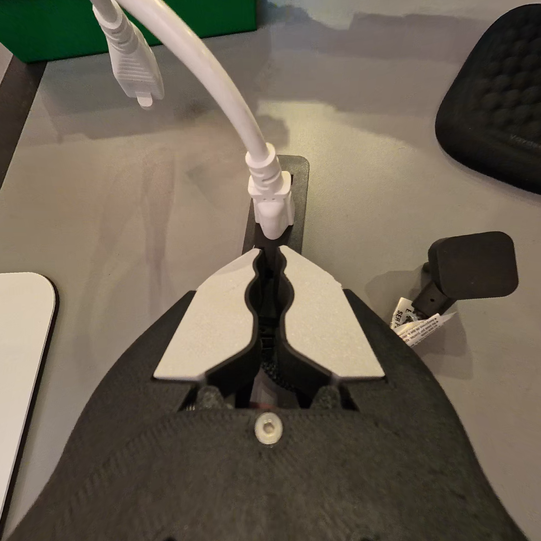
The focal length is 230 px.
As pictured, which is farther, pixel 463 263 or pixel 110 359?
pixel 110 359

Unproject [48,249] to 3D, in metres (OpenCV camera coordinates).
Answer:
(-0.181, -0.017, 0.185)

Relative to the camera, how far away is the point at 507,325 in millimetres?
145

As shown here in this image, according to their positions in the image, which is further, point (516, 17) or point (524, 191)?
point (516, 17)

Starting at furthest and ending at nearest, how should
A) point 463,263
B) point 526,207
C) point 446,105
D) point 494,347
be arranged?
point 446,105 > point 526,207 > point 494,347 > point 463,263

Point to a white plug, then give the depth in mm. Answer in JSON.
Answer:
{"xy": [273, 204], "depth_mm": 124}

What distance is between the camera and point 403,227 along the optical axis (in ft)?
0.556

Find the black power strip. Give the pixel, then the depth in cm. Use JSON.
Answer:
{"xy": [298, 187], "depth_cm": 15.9}

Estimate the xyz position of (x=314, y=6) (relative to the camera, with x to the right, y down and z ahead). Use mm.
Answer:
(49, -291, 251)

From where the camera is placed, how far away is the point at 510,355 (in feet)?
0.459

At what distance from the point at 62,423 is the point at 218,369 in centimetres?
16.0

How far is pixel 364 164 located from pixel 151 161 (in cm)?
18.6

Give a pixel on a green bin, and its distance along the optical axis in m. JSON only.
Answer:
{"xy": [88, 26], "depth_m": 0.228}

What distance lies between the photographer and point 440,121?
0.612 ft

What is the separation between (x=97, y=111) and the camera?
227 millimetres

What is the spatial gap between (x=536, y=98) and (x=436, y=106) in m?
0.063

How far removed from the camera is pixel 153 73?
0.510 feet

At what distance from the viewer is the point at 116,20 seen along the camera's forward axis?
0.119 meters

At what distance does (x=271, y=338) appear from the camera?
13.6 cm

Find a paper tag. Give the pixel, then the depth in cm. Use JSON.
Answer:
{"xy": [420, 330], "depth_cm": 12.5}

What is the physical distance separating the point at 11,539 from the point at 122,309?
14.3cm

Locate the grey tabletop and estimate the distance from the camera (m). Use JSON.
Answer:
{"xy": [117, 204], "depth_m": 0.193}
